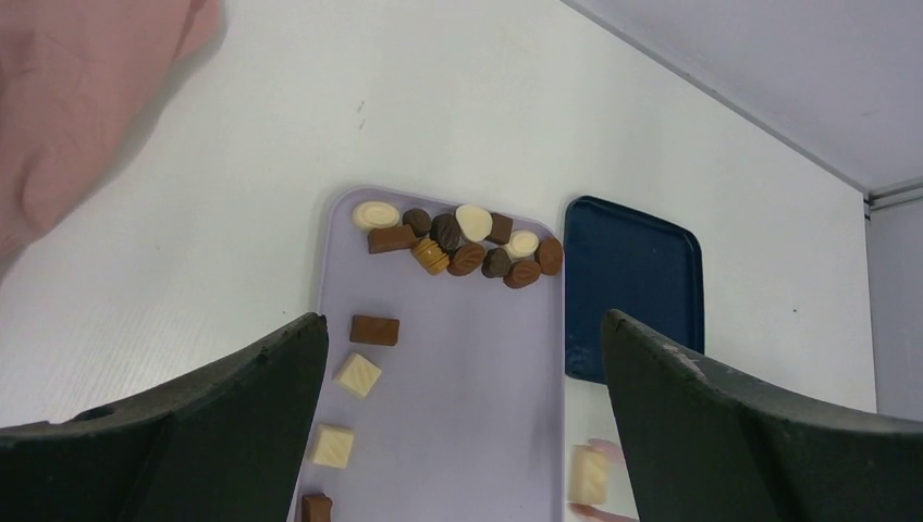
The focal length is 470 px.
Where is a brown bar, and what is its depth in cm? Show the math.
Position in the image: (373, 331)
Edge pixels: (352, 328), (397, 333)
Size in the image = √((397 − 352)² + (333 − 328)²) = 45 px
True size ≈ 3.4 cm
Distance from the camera = focal length × true size ÷ size in the image = 470 × 3.4 ÷ 45 = 35.5 cm
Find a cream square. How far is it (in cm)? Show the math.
Position in the image: (334, 437)
Edge pixels: (327, 465), (335, 427)
Size in the image = √((335 − 327)² + (465 − 427)²) = 39 px
True size ≈ 2.6 cm
Distance from the camera = focal length × true size ÷ size in the image = 470 × 2.6 ÷ 39 = 31.3 cm
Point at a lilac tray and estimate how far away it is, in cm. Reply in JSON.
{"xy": [456, 423], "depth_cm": 38.1}
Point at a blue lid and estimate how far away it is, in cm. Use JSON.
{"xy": [632, 266], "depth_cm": 49.8}
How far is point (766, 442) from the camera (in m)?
0.066
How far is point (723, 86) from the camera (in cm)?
63.9
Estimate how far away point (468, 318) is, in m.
0.405
